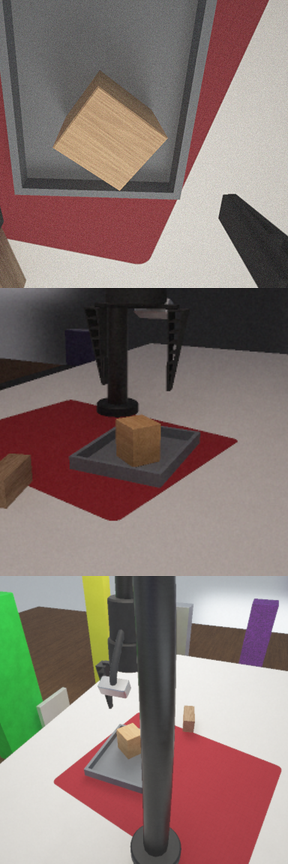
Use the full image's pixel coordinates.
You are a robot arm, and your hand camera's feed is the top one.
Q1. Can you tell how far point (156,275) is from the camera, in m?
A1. 0.306 metres

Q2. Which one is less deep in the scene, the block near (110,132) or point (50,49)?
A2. the block near (110,132)

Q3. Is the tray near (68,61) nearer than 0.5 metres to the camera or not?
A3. yes

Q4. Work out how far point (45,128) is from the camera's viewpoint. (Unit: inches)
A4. 8.4 inches

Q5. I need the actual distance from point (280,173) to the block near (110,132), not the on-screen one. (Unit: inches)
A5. 7.4 inches

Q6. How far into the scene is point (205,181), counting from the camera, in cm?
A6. 26.1 centimetres

